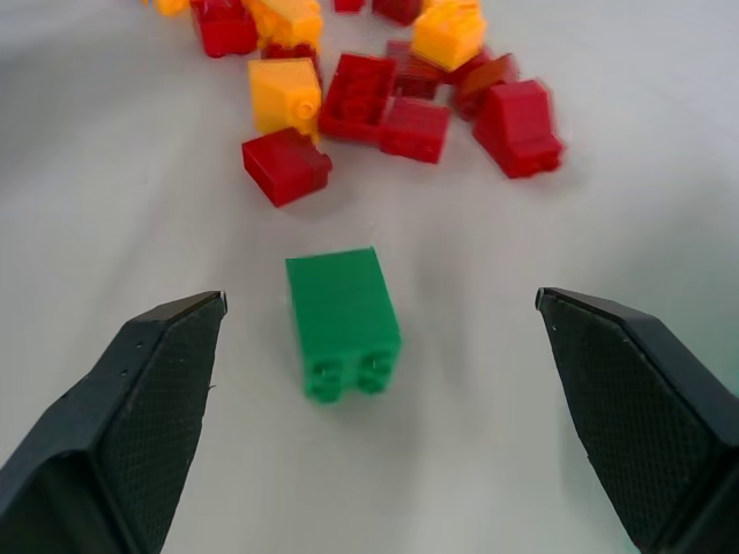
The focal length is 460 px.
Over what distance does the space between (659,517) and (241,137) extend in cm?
22.0

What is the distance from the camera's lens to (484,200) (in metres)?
0.220

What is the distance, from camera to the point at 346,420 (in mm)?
148

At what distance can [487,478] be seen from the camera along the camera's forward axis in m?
0.142

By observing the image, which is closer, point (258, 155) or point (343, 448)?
point (343, 448)

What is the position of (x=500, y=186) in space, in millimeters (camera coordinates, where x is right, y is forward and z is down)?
(68, 227, -44)

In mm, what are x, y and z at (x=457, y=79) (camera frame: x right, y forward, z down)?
(55, 266, -115)

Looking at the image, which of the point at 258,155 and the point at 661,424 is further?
the point at 258,155

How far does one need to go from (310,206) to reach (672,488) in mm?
171

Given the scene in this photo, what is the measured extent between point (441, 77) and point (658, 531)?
0.832 feet

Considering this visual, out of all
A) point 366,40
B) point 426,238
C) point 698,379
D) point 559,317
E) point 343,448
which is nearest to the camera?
point 698,379

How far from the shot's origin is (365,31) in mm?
303

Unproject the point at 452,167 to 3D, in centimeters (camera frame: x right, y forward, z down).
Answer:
(4.5, 23.2, -5.4)

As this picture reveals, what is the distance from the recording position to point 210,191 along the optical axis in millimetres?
206

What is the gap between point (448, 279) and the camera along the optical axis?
7.42 inches

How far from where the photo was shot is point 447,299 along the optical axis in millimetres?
182

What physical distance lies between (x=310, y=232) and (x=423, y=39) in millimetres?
140

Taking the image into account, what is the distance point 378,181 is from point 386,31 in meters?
0.145

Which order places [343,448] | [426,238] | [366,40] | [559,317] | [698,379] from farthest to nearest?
[366,40] → [426,238] → [343,448] → [559,317] → [698,379]

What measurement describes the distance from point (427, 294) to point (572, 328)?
3.74 inches

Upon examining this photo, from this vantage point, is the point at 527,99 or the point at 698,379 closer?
the point at 698,379

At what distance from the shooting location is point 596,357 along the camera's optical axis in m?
0.079

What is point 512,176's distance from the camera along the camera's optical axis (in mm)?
230
